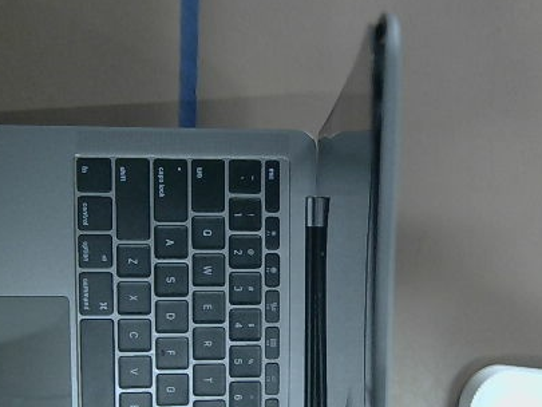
Say the depth of the spot at column 273, row 292.
[A] 35.8cm [B] 52.1cm
-> A
What is the distance between the camera and the spot at column 182, row 93?
[A] 107.0cm [B] 20.7cm [C] 35.8cm [D] 61.9cm
-> C
Give the 3D distance separating the spot at column 273, row 292 and the spot at column 163, row 244.
[A] 14.0cm [B] 6.7cm
-> B
How far from the camera would you say the spot at column 305, row 222 is?
[A] 35.8cm [B] 59.7cm
-> A
What's the depth to the spot at column 163, row 244?
[A] 71.4cm [B] 34.7cm
-> B
How far does the camera sit from the spot at column 170, row 103?
[A] 35.6cm [B] 76.6cm
-> A
For the log: distance between the spot at column 60, row 103 and the spot at column 344, row 2?
[A] 17.3cm [B] 8.2cm
-> A
What's the range from the camera to the spot at column 60, row 103?
[A] 34.3cm [B] 20.5cm [C] 57.3cm
-> A
